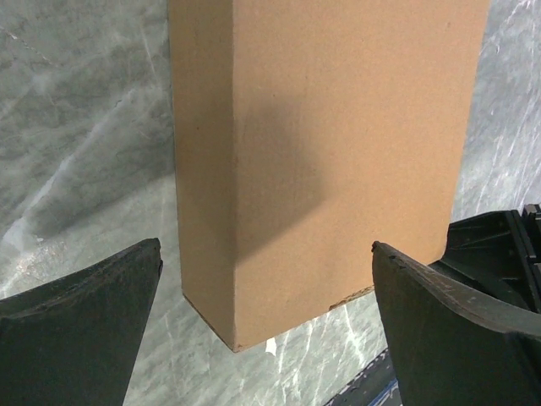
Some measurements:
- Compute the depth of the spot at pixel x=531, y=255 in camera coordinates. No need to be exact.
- 26cm
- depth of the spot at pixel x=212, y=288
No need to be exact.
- 18cm
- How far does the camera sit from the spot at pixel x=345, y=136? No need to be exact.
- 17cm
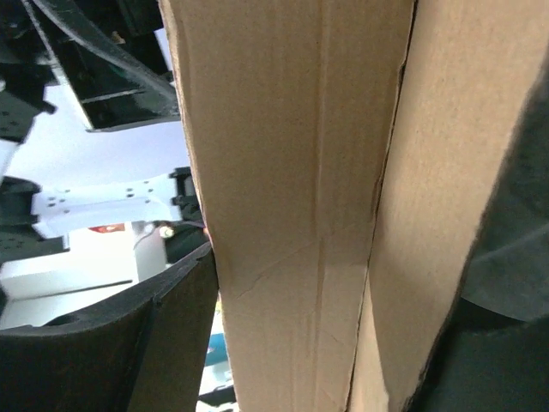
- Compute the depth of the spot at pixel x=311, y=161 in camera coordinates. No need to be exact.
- 11cm
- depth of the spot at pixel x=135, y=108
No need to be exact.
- 27cm
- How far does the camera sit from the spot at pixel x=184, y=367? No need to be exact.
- 11cm
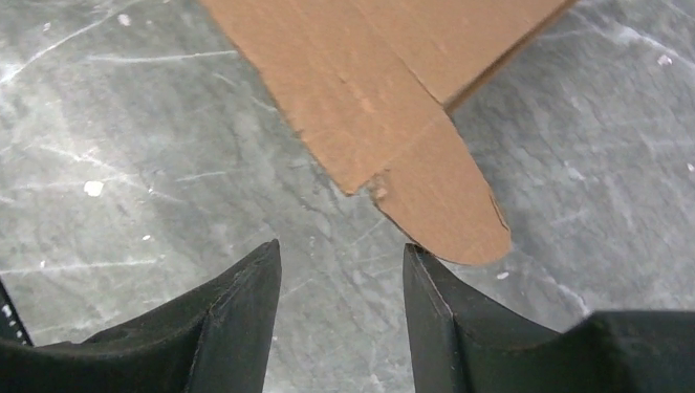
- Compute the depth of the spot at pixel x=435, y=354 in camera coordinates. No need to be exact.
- 9cm
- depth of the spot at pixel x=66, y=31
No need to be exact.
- 29cm
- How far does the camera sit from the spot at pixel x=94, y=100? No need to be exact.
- 28cm
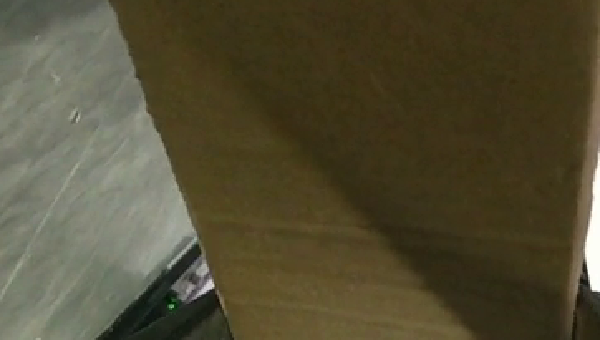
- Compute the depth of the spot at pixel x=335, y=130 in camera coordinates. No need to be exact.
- 9cm
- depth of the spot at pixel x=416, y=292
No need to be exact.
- 11cm
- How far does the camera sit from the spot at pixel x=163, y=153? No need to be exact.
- 40cm
